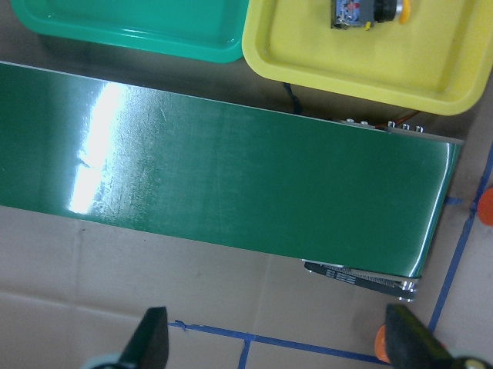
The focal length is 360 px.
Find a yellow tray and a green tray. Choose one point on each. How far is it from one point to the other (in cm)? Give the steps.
Yellow tray: pixel (428, 64), depth ≈ 40.5 cm
Green tray: pixel (202, 30), depth ≈ 40.2 cm
Difference across the image ≈ 26.0 cm
Depth difference = 40.5 - 40.2 = 0.3 cm
Total distance = √(difference across the image² + depth difference²) = √(26.0² + 0.3²) = 26.0 cm
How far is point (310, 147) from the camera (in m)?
0.36
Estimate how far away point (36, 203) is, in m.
0.38
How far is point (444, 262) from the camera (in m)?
0.46
